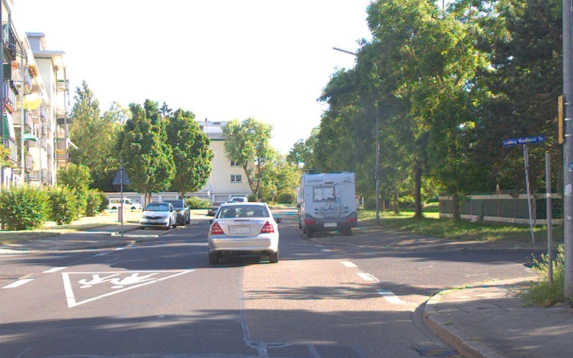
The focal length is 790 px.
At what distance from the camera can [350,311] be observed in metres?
11.5

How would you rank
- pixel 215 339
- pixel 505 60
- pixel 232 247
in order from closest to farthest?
pixel 215 339 → pixel 232 247 → pixel 505 60

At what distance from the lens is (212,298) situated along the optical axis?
12.4 metres

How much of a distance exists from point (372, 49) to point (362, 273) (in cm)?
1868

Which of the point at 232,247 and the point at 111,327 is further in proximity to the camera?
the point at 232,247

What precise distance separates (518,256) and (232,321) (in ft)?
39.2

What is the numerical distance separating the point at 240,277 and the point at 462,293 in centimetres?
479

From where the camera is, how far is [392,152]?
39802mm

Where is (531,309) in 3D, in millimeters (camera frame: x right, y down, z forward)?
(3255, 1646, 10627)

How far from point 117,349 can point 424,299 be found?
6.13 metres

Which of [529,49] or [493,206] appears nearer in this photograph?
[529,49]

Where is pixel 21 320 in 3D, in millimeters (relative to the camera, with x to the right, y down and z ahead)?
(-3649, 1861, 10806)

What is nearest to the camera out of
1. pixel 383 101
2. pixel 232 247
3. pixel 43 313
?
pixel 43 313

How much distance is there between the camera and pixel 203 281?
15182mm

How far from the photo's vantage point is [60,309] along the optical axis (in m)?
11.6

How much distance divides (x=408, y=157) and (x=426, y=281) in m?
24.3

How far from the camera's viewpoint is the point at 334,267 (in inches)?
708

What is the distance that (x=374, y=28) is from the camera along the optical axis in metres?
33.3

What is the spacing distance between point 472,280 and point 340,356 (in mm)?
7632

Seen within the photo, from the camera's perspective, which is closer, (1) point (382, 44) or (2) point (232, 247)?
(2) point (232, 247)

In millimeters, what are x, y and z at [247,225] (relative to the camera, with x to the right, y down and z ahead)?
(-871, 1006, 17881)

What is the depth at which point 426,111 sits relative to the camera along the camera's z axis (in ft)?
118

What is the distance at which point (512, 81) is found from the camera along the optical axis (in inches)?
1045
